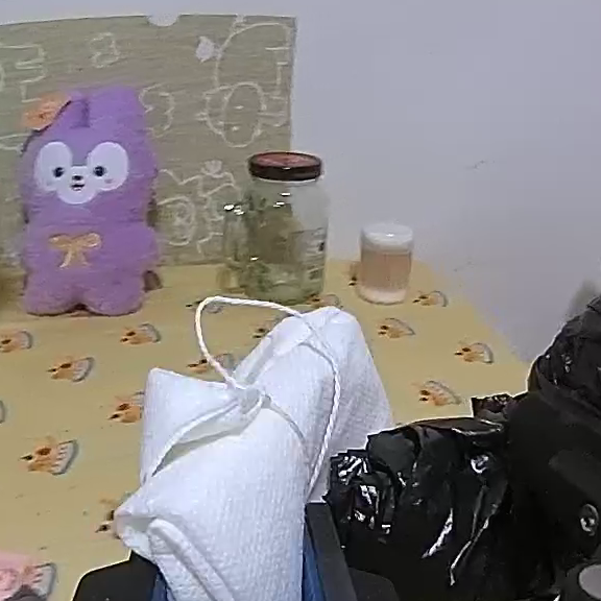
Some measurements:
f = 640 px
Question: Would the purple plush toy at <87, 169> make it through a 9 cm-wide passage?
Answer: No.

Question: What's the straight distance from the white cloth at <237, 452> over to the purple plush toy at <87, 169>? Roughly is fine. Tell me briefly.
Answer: Roughly 53 cm in a straight line.

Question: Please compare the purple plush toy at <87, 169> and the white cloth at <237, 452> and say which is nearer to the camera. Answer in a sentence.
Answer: The white cloth is nearer.

